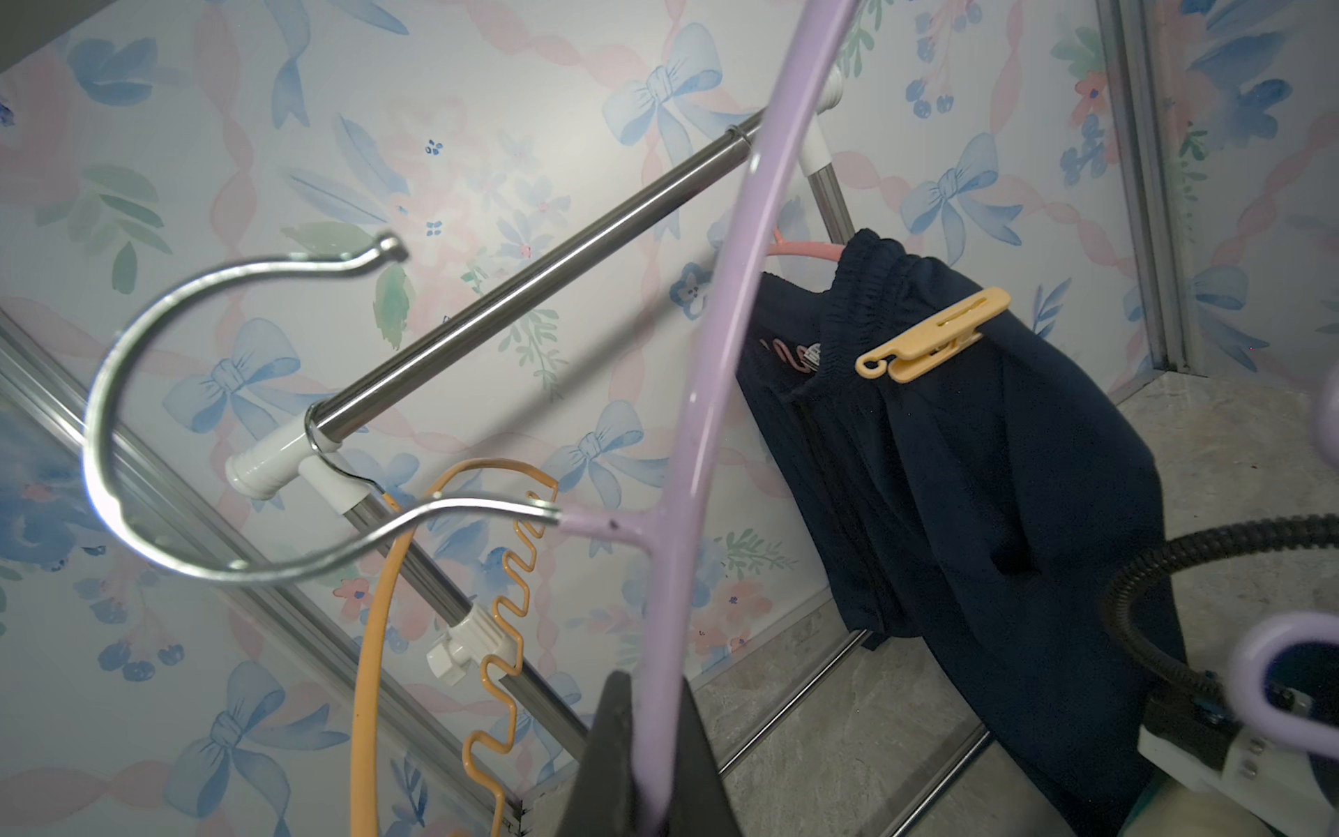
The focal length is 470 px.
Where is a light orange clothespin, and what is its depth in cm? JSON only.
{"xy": [935, 335], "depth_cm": 22.0}
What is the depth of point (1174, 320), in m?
0.674
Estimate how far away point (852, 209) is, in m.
0.583
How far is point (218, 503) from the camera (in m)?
0.528
